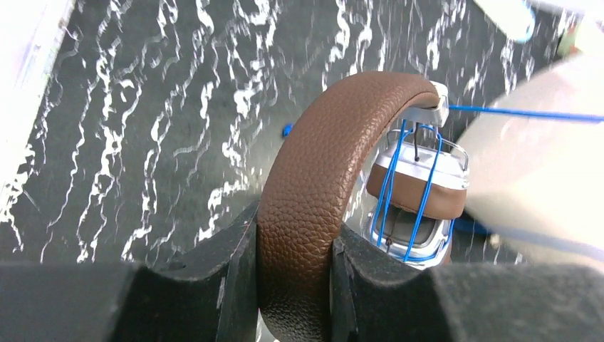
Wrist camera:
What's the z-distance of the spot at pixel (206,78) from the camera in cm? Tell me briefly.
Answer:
Somewhere near 45.2 cm.
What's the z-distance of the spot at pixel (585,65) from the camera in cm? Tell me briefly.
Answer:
Somewhere near 34.7 cm.
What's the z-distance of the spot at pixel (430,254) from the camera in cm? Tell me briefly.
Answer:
Somewhere near 23.6 cm.
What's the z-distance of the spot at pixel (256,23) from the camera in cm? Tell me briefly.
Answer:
Somewhere near 48.1 cm.
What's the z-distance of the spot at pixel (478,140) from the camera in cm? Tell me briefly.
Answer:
Somewhere near 45.5 cm.
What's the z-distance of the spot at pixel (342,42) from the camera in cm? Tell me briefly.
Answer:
Somewhere near 50.7 cm.
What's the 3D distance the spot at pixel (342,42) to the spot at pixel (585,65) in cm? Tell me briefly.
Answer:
Around 31.5 cm, point to point.
